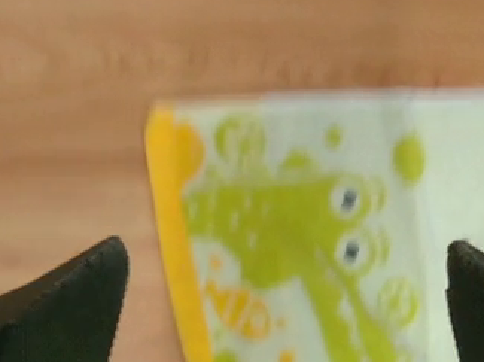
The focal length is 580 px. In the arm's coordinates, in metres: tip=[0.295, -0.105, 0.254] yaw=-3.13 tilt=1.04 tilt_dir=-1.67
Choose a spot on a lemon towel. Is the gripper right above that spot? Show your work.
Lemon towel: pixel (311, 209)
Where the gripper would land: (222, 265)
Offset right in the picture: about 0.058 m
Offset up in the picture: about 0.037 m
Picture right, in the arm's axes = (cos(yaw), sin(yaw)) = (cos(-3.13), sin(-3.13)) = (-1.000, -0.012)
Picture up, in the arm's axes = (-sin(yaw), cos(yaw)) = (0.012, -1.000)
Move = offset right * picture right + offset up * picture up = 0.058 * (-1.000, -0.012) + 0.037 * (0.012, -1.000) = (-0.058, -0.038) m
New position = tip + move = (0.295, -0.105) + (-0.058, -0.038) = (0.237, -0.143) m
Length of the move = sqrt((-0.058)^2 + (-0.038)^2) = 0.069 m
Lined up (within 0.02 m)? 0.069 >= 0.02, so no
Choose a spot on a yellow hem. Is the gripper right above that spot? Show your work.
Yellow hem: pixel (166, 161)
Where the gripper would land: (222, 265)
Offset right in the picture: about -0.038 m
Offset up in the picture: about 0.066 m
Picture right, in the arm's axes = (cos(yaw), sin(yaw)) = (cos(-3.13), sin(-3.13)) = (-1.000, -0.012)
Picture up, in the arm's axes = (-sin(yaw), cos(yaw)) = (0.012, -1.000)
Move = offset right * picture right + offset up * picture up = -0.038 * (-1.000, -0.012) + 0.066 * (0.012, -1.000) = (0.039, -0.066) m
New position = tip + move = (0.295, -0.105) + (0.039, -0.066) = (0.334, -0.171) m
Length of the move = sqrt(0.039^2 + (-0.066)^2) = 0.077 m
Lined up (within 0.02 m)? 0.077 >= 0.02, so no
